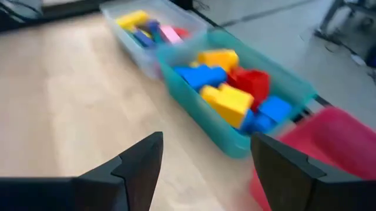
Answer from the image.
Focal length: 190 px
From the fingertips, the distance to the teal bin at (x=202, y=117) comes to 135 millimetres.
